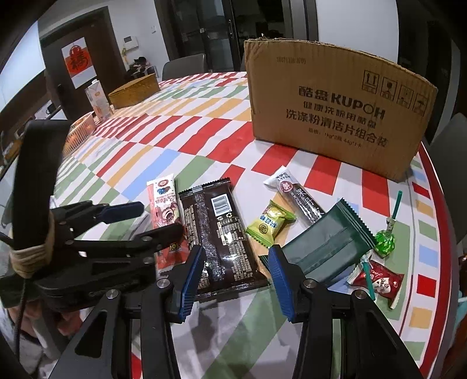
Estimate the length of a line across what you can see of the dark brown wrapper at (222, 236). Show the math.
Physical size ≈ 5.1 cm
Endpoints: (190, 243), (245, 232)
Apparent size = √((245 − 190)² + (243 − 232)²) = 56 px
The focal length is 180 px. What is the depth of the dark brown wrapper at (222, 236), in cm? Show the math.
Distance = focal length × physical size / apparent size = 180 × 5.1 / 56 = 16.4 cm
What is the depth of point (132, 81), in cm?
64.5
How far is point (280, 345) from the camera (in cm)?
10.4
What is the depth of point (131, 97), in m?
0.563
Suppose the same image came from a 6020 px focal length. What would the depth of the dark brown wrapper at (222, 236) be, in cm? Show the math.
Distance = focal length × physical size / apparent size = 6020 × 5.1 / 56 = 548.2 cm
